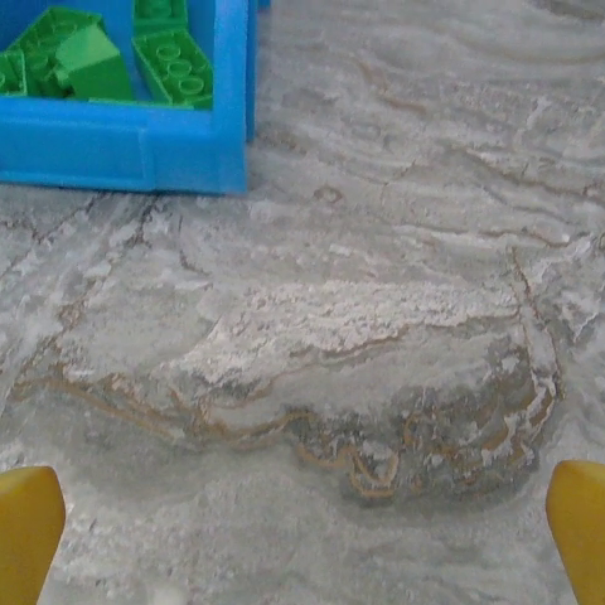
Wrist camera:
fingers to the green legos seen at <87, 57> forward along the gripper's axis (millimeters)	206
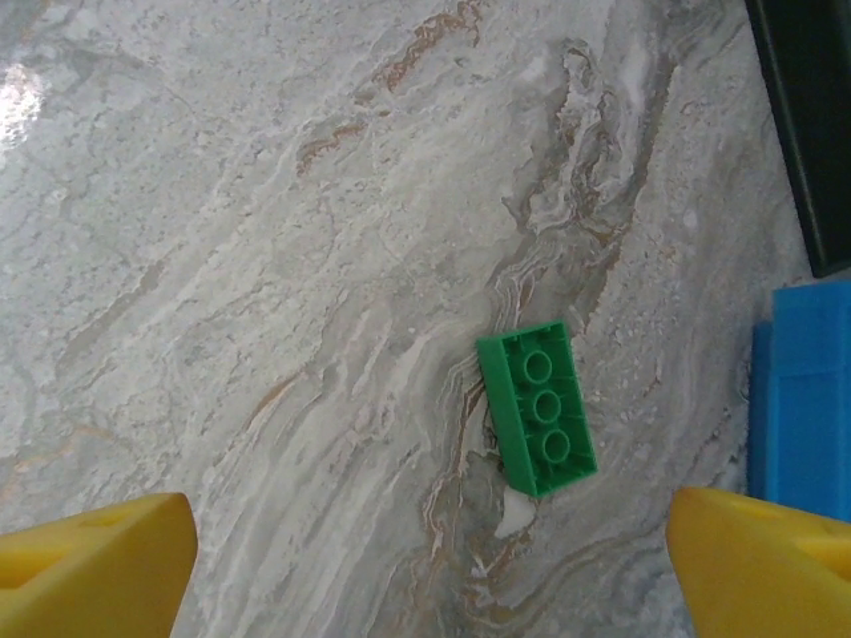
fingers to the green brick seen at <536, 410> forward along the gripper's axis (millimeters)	106
